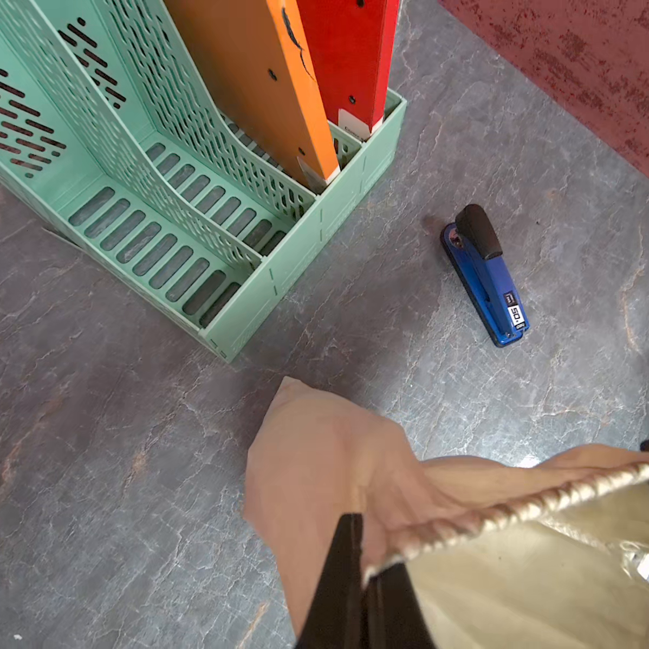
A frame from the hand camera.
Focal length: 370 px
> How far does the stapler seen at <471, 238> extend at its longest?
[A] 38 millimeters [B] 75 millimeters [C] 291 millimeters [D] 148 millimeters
D
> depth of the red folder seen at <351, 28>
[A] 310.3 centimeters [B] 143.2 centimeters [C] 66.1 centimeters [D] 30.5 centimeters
D
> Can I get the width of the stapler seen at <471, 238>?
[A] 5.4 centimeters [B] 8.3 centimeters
A
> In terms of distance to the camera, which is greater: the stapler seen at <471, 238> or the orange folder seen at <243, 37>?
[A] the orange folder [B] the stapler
B
